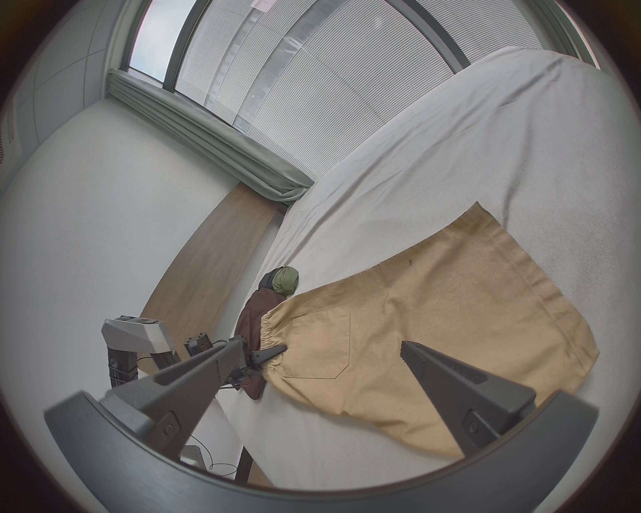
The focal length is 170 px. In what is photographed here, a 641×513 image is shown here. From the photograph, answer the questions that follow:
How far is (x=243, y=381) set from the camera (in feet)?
0.924

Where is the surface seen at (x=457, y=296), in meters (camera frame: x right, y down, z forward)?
(0.170, 0.049, 0.177)

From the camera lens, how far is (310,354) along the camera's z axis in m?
0.276

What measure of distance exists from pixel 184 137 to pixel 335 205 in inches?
55.31

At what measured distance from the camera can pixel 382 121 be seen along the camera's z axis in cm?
90.7

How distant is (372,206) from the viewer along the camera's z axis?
0.444 metres

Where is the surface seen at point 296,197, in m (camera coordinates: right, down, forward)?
(-0.188, -0.468, 1.318)

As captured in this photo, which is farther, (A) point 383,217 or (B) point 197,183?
(B) point 197,183

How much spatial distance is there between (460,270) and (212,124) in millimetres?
1566

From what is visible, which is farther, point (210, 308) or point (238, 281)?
point (238, 281)

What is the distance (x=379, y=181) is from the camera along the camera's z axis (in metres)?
0.486

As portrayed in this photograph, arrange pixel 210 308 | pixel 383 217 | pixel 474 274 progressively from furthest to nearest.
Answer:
pixel 210 308 > pixel 383 217 > pixel 474 274

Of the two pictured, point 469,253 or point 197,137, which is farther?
point 197,137

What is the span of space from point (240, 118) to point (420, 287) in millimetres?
1589

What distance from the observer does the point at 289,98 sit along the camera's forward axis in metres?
0.904

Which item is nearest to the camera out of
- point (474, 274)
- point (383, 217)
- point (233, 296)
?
point (474, 274)

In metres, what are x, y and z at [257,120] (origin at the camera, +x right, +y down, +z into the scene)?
(-0.469, -1.029, 1.050)

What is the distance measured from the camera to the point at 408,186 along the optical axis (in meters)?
0.365

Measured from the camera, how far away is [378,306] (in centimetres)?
26.1

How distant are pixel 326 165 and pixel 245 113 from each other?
2.499 feet

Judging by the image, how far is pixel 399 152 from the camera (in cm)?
48.4

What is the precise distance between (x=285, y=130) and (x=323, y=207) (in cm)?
82.7

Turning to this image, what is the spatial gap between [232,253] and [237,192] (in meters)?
0.524
